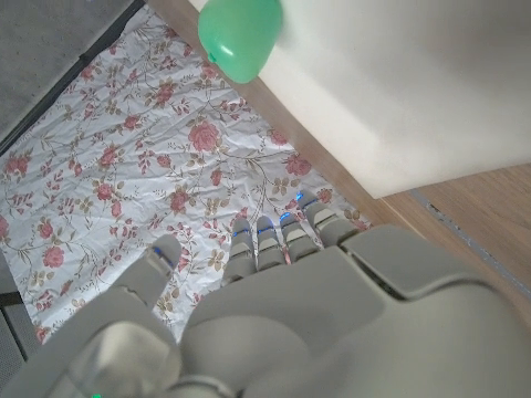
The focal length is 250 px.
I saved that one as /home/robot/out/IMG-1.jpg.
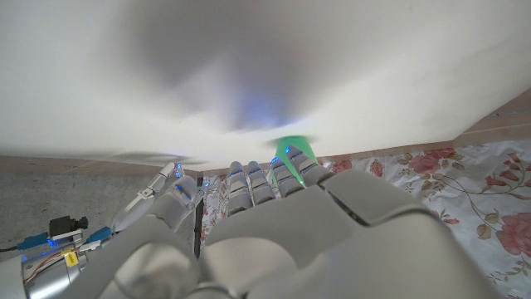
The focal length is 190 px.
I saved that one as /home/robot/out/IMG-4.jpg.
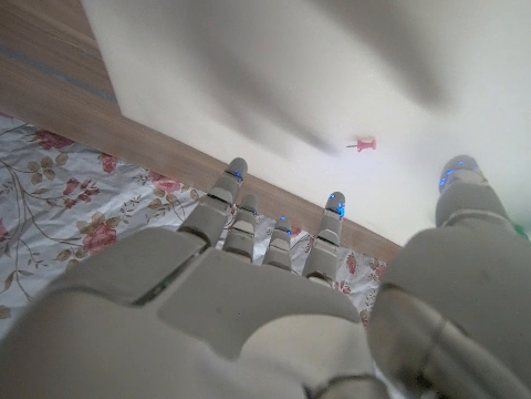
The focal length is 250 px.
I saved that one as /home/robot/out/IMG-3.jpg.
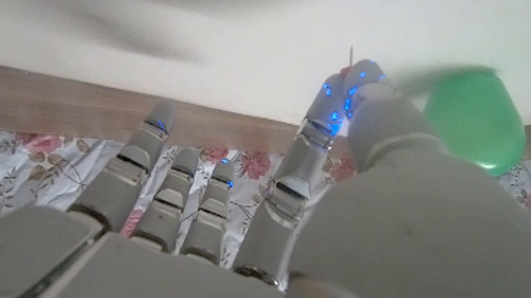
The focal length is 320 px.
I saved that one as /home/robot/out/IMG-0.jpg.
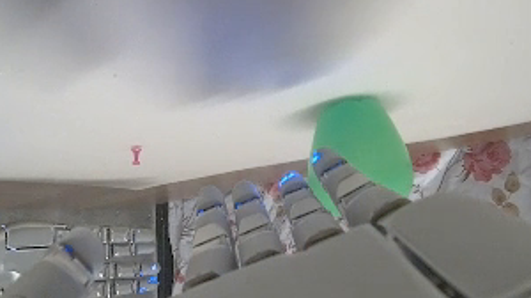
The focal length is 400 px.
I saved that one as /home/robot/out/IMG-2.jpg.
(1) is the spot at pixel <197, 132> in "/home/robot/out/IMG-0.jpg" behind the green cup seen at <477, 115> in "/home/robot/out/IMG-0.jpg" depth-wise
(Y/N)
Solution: Y
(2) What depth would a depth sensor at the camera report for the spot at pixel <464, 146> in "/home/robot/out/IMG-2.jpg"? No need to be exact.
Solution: 59 centimetres
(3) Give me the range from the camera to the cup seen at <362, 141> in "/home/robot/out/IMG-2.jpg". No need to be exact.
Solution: 25 centimetres
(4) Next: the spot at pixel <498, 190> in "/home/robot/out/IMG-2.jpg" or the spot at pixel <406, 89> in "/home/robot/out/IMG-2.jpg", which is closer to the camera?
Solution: the spot at pixel <406, 89> in "/home/robot/out/IMG-2.jpg"
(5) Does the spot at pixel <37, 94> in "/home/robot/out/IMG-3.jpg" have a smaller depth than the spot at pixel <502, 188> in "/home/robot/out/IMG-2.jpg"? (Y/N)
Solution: Y
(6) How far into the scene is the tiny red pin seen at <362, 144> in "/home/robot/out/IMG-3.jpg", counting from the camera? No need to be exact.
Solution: 19 centimetres
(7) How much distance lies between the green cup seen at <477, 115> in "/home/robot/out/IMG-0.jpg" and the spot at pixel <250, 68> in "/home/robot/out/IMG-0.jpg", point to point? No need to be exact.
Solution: 17 centimetres
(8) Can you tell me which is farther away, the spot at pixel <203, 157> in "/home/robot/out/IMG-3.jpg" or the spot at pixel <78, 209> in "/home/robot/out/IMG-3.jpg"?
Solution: the spot at pixel <78, 209> in "/home/robot/out/IMG-3.jpg"
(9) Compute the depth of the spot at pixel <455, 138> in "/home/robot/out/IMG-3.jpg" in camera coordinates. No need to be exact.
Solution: 15 centimetres
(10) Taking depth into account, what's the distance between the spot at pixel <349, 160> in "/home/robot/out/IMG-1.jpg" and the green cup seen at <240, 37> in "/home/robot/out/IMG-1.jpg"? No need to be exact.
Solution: 21 centimetres
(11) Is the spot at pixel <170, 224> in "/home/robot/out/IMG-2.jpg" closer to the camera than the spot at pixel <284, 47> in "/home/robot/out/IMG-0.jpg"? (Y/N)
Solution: N
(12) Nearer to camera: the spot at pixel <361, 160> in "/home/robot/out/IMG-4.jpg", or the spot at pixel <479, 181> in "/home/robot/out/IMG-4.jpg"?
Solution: the spot at pixel <479, 181> in "/home/robot/out/IMG-4.jpg"
